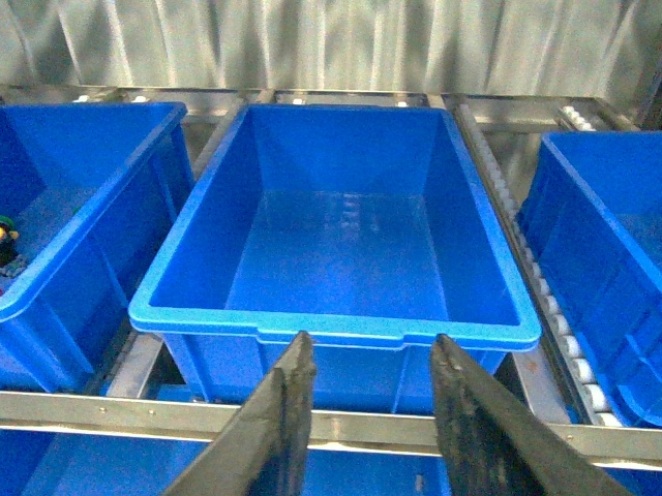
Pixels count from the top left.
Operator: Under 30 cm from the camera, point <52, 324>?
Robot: No.
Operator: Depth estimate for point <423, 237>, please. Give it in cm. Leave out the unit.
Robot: 71
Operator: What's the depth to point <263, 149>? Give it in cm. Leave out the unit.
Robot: 78
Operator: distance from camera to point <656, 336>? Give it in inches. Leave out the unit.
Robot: 16
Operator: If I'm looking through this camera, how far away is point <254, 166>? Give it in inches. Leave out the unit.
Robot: 30
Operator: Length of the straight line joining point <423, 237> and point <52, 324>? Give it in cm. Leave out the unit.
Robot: 54
